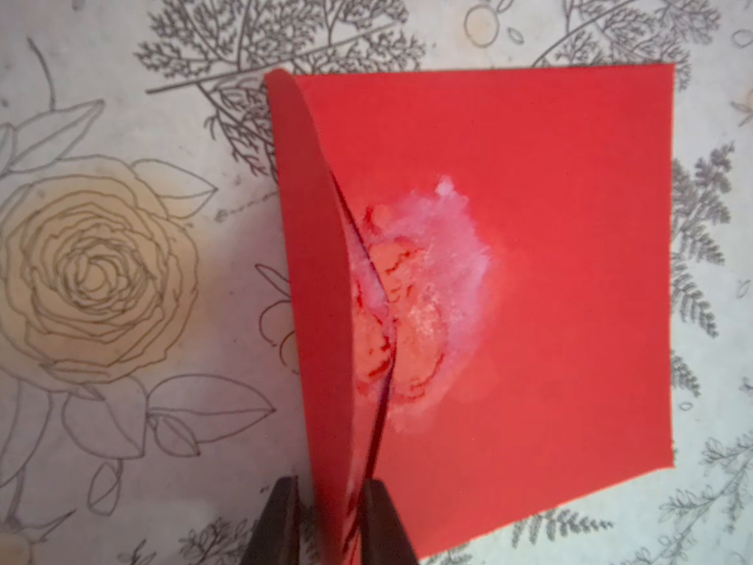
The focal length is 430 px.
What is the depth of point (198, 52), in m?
0.085
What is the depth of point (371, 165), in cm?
9.4
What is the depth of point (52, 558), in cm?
8.5
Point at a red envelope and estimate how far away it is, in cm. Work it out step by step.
Location: (474, 192)
Opposite edges: (469, 71), (521, 518)
Size in the image = √((521 − 469)² + (518 − 71)²) = 450 px
True size ≈ 10.8 cm
Depth = focal length × true size ÷ size in the image = 430 × 10.8 ÷ 450 = 10.3 cm
